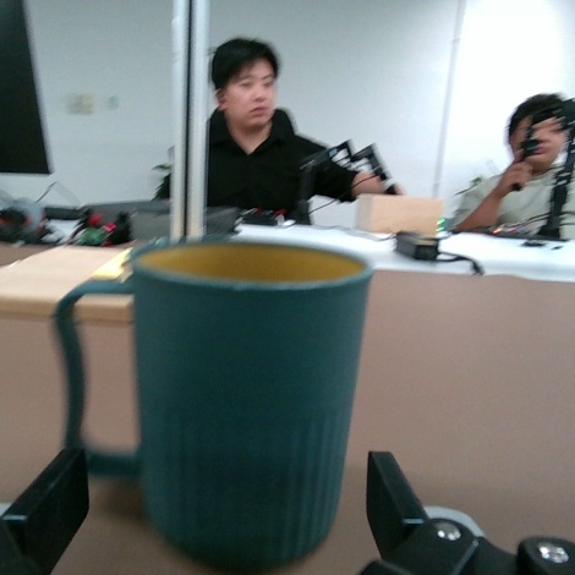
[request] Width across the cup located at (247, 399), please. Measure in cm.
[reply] 10
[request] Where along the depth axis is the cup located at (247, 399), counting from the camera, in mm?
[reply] 135
